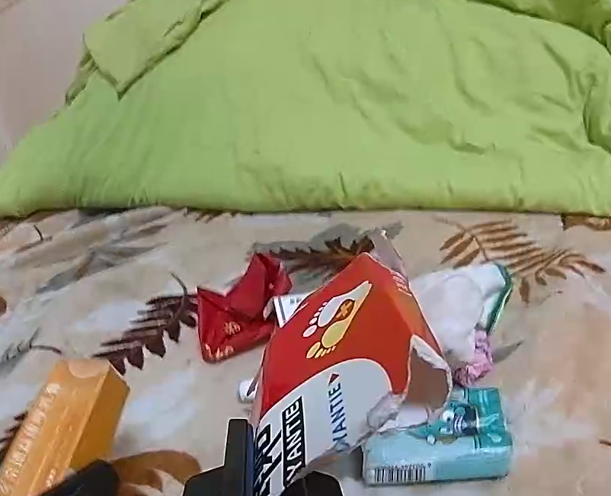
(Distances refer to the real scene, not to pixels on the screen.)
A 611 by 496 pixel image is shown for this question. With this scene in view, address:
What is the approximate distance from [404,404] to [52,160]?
676 millimetres

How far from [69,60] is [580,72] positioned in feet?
3.427

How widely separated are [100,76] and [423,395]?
2.440 ft

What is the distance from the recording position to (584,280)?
12.41 inches

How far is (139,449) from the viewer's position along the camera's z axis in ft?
0.810

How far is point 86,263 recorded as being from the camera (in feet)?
1.596

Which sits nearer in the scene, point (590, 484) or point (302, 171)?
point (590, 484)

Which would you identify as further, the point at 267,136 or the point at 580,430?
the point at 267,136

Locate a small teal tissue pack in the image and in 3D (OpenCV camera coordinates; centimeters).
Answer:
(443, 440), at (6.8, 9.0, 20.5)

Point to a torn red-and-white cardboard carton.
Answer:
(336,363)

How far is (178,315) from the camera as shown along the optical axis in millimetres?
375

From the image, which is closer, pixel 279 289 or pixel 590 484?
pixel 590 484

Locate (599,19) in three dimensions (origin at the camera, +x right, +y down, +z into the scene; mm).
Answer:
(424, -337, 511)

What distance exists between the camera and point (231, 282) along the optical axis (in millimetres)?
415

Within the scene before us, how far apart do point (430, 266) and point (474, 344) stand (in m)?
0.154

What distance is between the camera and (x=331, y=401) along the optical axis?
9.6 centimetres

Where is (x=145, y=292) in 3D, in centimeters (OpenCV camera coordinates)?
(-14.3, 3.8, 40.3)

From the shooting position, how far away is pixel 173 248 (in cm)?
47.5

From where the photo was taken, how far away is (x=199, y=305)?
330mm
